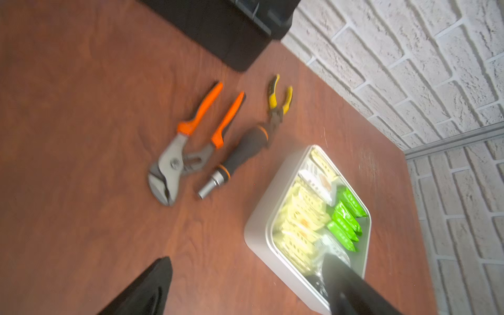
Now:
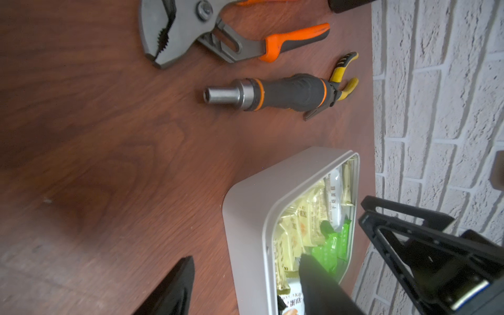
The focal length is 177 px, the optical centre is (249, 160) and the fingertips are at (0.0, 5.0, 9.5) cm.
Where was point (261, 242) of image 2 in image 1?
[271, 251]
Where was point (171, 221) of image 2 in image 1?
[221, 271]
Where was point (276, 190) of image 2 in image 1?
[268, 213]
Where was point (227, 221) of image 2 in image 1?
[253, 248]
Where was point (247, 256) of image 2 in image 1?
[274, 262]
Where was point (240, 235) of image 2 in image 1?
[263, 253]
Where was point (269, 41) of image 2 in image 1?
[213, 140]
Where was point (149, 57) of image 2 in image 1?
[166, 204]
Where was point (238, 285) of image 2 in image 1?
[287, 283]
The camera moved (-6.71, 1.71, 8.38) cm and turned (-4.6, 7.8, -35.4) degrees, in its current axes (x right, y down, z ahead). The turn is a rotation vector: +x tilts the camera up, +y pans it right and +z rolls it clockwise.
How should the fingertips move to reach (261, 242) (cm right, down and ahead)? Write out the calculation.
Same point in image 1: (271, 251)
Lens distortion: small, but non-square pixels can throw off triangulation
Depth ≈ 12.3 cm
Right of the camera ≈ 0.9 cm
Down from the camera ≈ 5.4 cm
From the fingertips = (right, down, depth) - fingertips = (0.9, 5.4, 12.3) - (0.0, 5.0, 9.5) = (0.9, 0.4, 2.8) cm
Would the fingertips close on that exact spot? no
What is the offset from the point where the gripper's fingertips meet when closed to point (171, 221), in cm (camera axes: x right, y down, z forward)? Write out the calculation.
Same point in image 1: (221, 271)
Lens distortion: small, but non-square pixels can throw off triangulation
Depth ≈ 13.3 cm
Right of the camera ≈ -5.8 cm
Down from the camera ≈ 4.3 cm
From the fingertips = (right, down, depth) - fingertips = (-5.8, 4.3, 13.3) - (0.0, 5.0, 9.5) = (-5.8, -0.7, 3.8) cm
Would the fingertips close on that exact spot? no
